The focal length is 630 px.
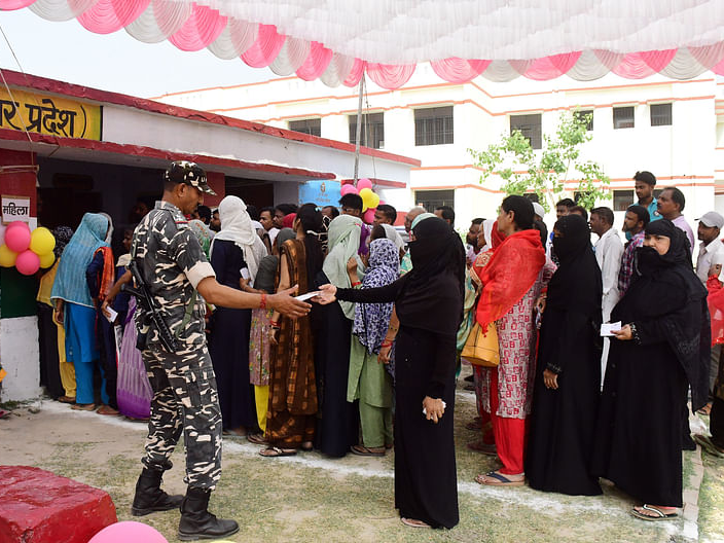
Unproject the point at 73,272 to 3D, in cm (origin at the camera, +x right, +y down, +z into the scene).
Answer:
(-265, 0, 570)

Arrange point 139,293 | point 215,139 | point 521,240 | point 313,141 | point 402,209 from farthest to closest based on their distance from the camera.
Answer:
point 402,209 → point 313,141 → point 215,139 → point 521,240 → point 139,293

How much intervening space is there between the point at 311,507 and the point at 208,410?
0.93m

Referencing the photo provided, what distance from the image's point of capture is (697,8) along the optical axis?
4660 mm

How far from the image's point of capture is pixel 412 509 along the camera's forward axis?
347cm

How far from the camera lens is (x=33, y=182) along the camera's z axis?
19.5 feet

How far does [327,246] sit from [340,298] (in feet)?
3.75

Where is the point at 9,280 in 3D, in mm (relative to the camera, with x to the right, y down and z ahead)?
(-3327, 83, 5834)

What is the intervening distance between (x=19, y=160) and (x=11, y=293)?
1259mm

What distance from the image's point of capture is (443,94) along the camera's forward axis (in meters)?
19.9

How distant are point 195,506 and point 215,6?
10.8 ft

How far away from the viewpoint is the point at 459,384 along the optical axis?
23.1ft

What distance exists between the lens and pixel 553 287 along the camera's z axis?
4.00 m

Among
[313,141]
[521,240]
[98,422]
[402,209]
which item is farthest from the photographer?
[402,209]

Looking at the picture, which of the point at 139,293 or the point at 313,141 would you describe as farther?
the point at 313,141

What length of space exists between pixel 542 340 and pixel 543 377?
23cm

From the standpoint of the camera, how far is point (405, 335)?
3.51 m

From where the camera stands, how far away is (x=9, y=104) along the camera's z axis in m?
5.38

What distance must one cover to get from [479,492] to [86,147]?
186 inches

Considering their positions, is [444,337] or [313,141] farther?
[313,141]

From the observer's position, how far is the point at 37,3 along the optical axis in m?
3.59

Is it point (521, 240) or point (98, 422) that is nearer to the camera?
point (521, 240)

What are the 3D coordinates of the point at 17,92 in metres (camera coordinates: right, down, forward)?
(-3.04, -1.58, 5.45)
